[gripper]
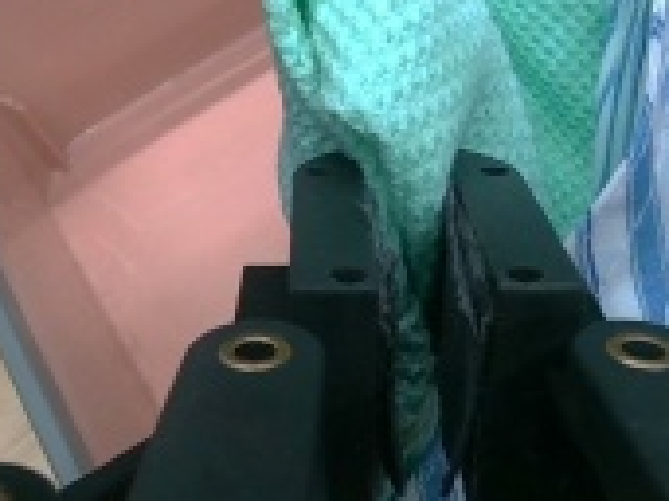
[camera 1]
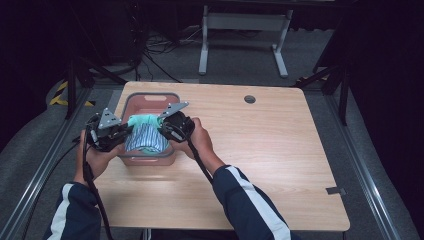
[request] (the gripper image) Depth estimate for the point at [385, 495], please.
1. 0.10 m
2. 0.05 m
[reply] 1. 0.10 m
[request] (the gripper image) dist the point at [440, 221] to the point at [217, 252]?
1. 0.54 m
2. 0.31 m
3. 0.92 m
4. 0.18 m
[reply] 4. 0.18 m
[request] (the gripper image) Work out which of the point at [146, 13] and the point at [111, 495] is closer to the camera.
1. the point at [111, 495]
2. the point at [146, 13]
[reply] 1. the point at [111, 495]
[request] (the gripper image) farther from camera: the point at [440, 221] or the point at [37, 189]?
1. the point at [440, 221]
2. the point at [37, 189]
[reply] 2. the point at [37, 189]
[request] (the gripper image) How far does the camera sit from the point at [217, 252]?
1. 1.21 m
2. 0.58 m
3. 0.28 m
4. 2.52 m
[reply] 3. 0.28 m
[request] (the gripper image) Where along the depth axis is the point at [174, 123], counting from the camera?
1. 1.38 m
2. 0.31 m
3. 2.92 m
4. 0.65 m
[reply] 2. 0.31 m
